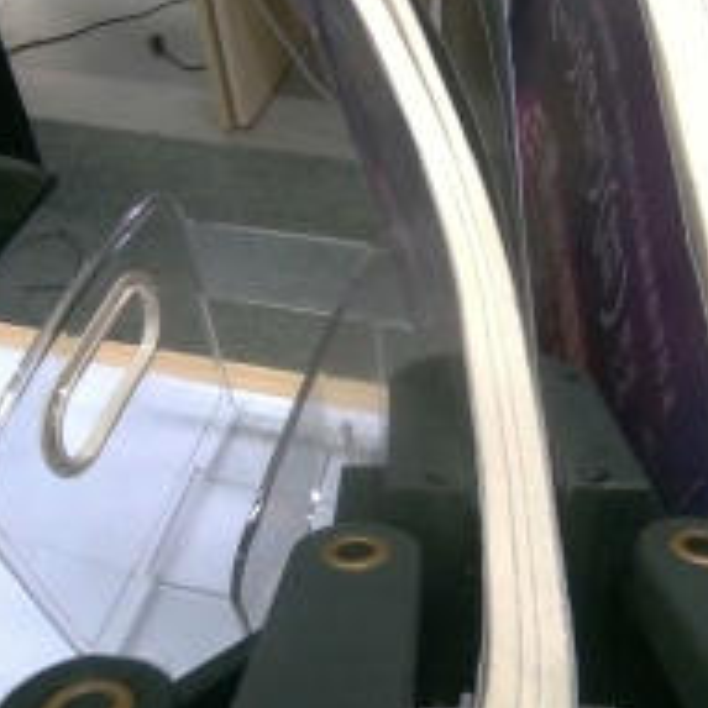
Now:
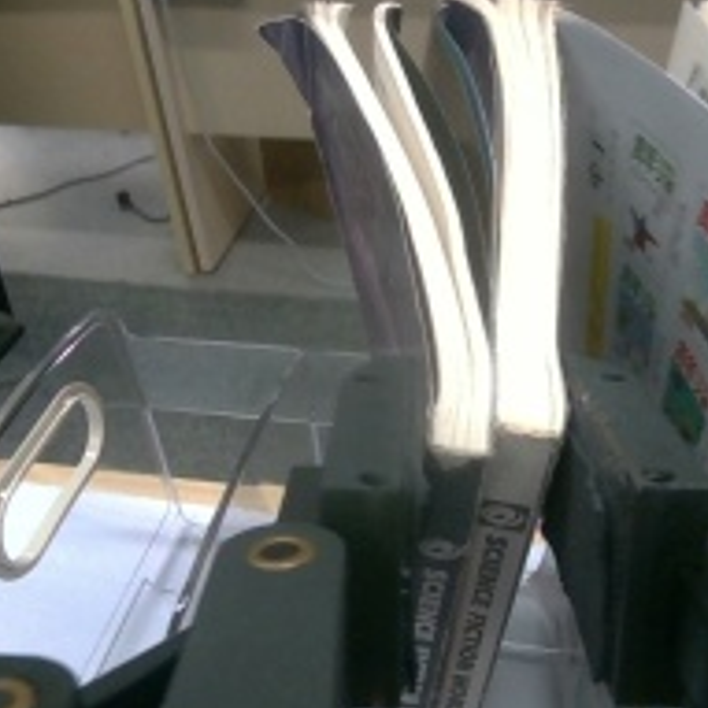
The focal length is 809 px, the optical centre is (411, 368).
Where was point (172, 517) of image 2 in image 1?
[224, 404]
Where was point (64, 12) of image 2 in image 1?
out of view
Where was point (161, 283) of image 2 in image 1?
[195, 137]
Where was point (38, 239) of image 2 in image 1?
[68, 83]
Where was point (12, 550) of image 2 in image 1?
[72, 447]
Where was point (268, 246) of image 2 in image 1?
[307, 102]
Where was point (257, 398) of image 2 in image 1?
[315, 288]
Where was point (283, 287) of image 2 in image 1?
[321, 147]
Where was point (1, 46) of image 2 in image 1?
out of view
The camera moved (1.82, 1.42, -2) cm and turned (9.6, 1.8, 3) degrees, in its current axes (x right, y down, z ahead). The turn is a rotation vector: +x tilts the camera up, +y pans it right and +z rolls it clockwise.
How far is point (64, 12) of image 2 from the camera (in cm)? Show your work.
Match in image 1: out of view, so can't triangulate
Depth ~ 144.5 cm
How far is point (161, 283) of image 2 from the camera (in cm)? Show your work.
Match in image 1: (195, 137)
Lens distortion: small
Without the rotation = (195, 137) rotated by (-9.6, -1.8, -3) degrees = (167, 289)
Disparity in x = 167 - 161 = 6 px, too small to triangulate
Depth ~ 175.2 cm
